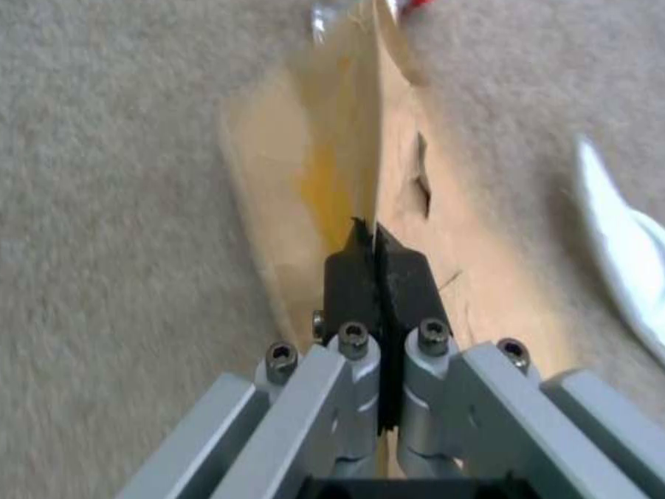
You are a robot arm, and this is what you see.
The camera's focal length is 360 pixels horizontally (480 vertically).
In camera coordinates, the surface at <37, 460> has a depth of 126mm.
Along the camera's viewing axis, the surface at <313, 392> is 74mm out.
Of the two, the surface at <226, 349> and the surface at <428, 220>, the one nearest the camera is the surface at <226, 349>.
